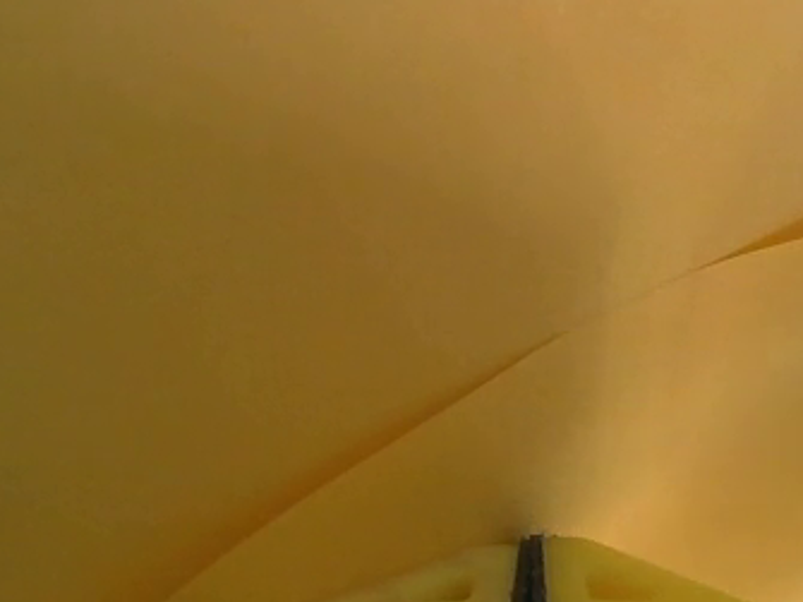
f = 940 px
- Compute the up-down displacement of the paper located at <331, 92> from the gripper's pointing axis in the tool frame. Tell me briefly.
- Moving 5.4 cm up aligns it.
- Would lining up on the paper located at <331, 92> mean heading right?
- no
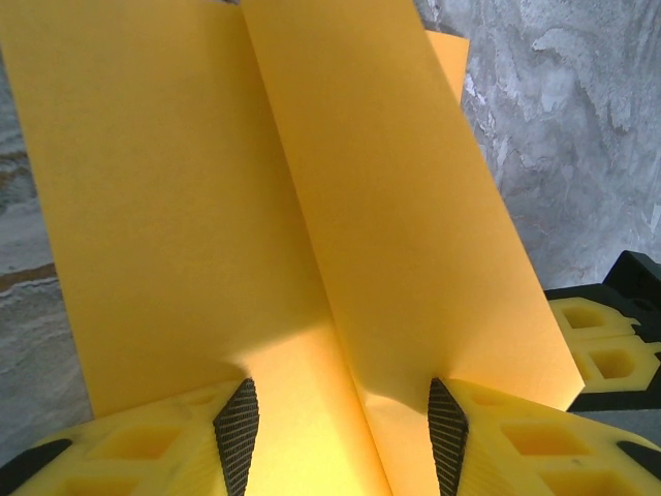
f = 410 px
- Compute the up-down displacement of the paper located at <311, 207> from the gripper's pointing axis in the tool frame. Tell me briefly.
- Moving 4.4 cm up aligns it.
